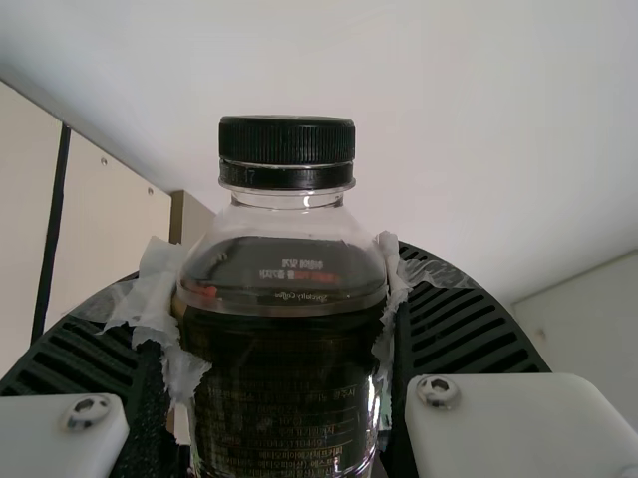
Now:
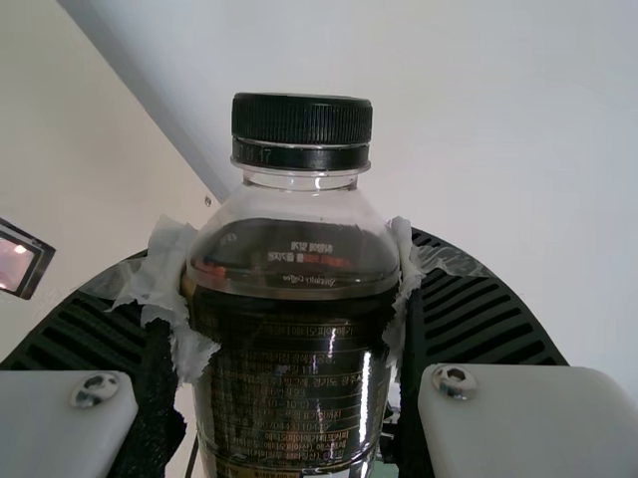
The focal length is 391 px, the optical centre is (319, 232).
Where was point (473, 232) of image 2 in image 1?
[312, 38]
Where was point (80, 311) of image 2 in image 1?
on the gripper
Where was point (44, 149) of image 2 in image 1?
out of view
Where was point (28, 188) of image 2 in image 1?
out of view
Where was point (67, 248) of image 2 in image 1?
out of view
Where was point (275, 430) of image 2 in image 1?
moved
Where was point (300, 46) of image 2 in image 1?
out of view
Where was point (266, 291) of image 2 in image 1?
moved
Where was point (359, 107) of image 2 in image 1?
on the gripper
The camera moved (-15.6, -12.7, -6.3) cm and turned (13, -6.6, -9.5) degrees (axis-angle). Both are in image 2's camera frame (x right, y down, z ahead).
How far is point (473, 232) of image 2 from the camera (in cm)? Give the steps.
Match in image 1: (312, 38)
Lens distortion: small
With the camera's turn undone = (312, 38) rotated by (-13, 6.6, 9.5) degrees = (379, 142)
Parallax in x = 379 − 473 = -94 px
Pixels from centre = 379 − 319 = 60 px
Depth = (focal length × move right − pixels from centre × move ahead) ÷ parallax = (391 × (-15.6) − 60 × (-6.3)) ÷ (-94) = (-6099.6 − (-378)) ÷ (-94) = -5721.6 ÷ (-94) = 60.9 cm
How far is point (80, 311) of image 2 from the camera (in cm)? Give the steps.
Match in image 1: it moves with the camera, so can't triangulate
Depth ≈ 8.9 cm
